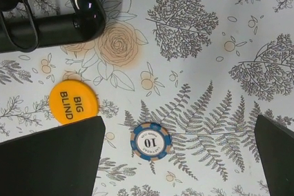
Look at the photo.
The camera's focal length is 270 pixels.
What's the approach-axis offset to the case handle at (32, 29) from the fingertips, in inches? 3.9 in from the fingertips.
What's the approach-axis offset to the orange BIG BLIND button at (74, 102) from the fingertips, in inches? 3.0 in from the fingertips.
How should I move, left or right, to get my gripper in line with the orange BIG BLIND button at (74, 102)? Going by the photo, left.
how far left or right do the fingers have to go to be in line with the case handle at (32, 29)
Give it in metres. For the case handle at (32, 29): 0.119 m left.
